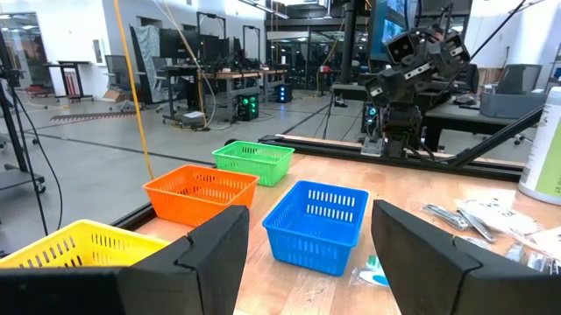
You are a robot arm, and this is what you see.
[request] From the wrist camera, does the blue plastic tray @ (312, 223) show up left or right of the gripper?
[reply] For the blue plastic tray @ (312, 223), it's right.
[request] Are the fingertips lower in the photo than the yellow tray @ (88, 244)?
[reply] No.
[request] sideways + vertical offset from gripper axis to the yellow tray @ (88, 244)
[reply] Aligning the claw with the yellow tray @ (88, 244) in gripper coordinates takes 0.243 metres left and 0.155 metres down.
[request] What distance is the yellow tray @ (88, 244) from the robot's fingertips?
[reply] Close to 0.343 metres.
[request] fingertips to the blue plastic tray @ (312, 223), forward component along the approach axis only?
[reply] The blue plastic tray @ (312, 223) is 0.289 metres ahead.
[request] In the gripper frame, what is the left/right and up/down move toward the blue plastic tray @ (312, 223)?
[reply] The in-plane displacement from the gripper axis to the blue plastic tray @ (312, 223) amounts to 0.035 metres right and 0.190 metres down.
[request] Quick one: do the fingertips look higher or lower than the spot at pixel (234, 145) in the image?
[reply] The fingertips are lower in the image.
